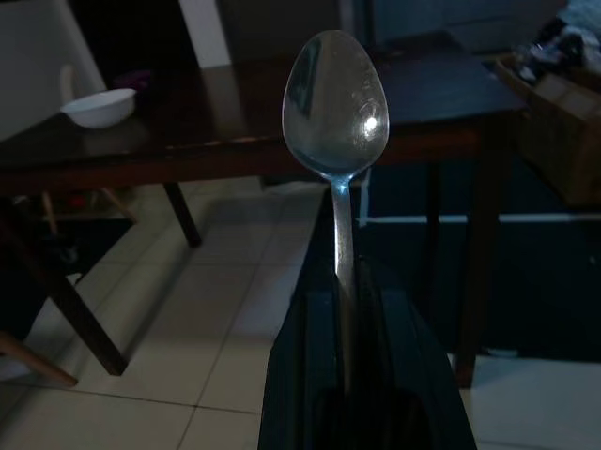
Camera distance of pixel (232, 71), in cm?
Around 101.4 cm.

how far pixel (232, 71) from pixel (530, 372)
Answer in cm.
101.9 cm

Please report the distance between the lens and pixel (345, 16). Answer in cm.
130.5 cm from the camera.

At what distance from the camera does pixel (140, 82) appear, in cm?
I'd estimate 89.8 cm.

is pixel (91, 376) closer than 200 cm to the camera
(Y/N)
Y.

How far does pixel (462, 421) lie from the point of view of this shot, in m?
It's roughly 0.063 m from the lens.

